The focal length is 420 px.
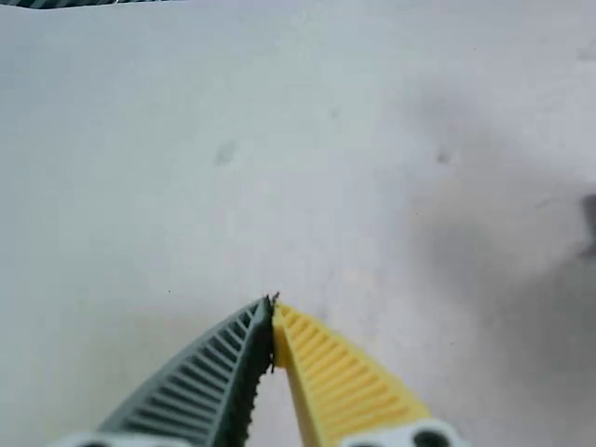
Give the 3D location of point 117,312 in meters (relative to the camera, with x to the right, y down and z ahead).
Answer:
(-0.100, 0.048, 0.235)

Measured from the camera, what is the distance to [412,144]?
0.270 meters

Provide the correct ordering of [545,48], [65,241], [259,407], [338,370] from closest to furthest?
[338,370], [259,407], [65,241], [545,48]

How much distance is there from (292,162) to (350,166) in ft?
0.126

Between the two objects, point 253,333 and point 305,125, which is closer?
point 253,333

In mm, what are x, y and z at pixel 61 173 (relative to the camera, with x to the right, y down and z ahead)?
(-170, -37, 304)

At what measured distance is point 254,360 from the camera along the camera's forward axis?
0.110 metres

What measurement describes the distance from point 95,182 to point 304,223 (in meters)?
0.155

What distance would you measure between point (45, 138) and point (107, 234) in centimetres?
12.3

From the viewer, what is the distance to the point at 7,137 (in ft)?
1.102

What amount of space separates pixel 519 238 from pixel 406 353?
0.088m

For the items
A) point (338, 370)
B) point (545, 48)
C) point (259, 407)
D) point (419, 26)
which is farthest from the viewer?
point (419, 26)

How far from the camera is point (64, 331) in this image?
0.233 meters

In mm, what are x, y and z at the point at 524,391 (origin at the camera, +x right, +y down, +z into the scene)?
(98, 72, 183)

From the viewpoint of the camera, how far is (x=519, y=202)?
0.771 ft

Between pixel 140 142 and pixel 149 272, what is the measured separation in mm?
113

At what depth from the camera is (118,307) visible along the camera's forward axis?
0.775 feet

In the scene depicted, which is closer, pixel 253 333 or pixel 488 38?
pixel 253 333

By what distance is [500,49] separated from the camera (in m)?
0.307

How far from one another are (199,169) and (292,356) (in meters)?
0.202

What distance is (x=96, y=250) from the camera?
10.27 inches

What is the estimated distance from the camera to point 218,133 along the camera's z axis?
0.997ft

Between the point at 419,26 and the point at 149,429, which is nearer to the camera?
the point at 149,429
